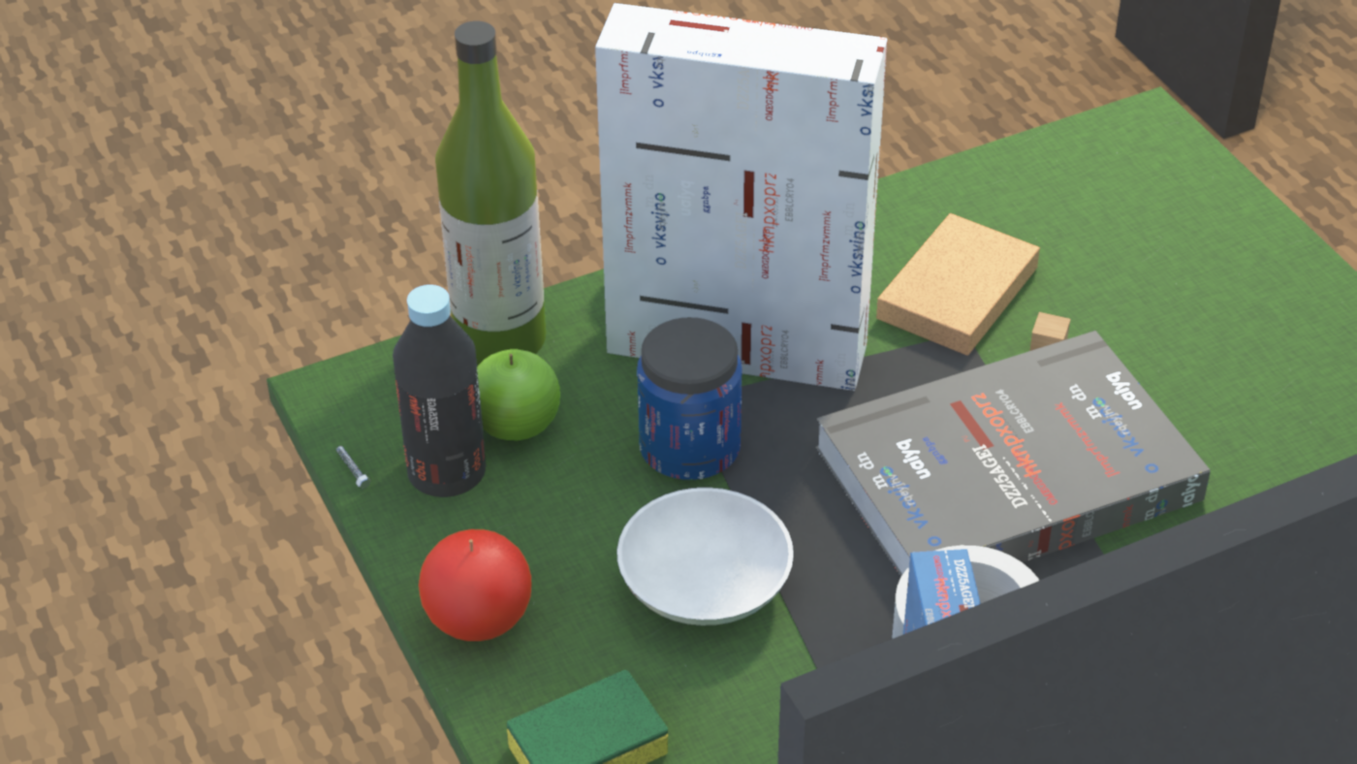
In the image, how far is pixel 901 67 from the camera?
3618 millimetres

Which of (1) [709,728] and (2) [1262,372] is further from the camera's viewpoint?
(2) [1262,372]

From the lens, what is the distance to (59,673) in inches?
109.31

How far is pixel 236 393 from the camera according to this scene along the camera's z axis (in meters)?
3.11

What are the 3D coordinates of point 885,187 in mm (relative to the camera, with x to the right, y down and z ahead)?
(181, -170, 2060)

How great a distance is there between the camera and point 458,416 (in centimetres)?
174.5

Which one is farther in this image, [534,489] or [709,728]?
[534,489]

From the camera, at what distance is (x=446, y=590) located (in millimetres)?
1650

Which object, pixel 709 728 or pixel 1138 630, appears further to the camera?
pixel 709 728

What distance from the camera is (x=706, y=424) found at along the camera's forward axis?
176.1cm

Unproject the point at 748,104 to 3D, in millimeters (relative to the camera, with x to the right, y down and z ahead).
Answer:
(51, -200, 1702)

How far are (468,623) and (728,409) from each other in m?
0.26

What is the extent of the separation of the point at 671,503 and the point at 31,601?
136.1 centimetres

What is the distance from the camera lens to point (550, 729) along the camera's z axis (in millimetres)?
1603

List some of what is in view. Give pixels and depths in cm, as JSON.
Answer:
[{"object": "bottle", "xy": [438, 397], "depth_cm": 172.4}, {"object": "bolt", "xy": [354, 468], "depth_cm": 181.0}]

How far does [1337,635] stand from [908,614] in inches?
19.81

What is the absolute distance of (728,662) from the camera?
1.68 metres

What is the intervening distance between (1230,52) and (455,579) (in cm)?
207.9
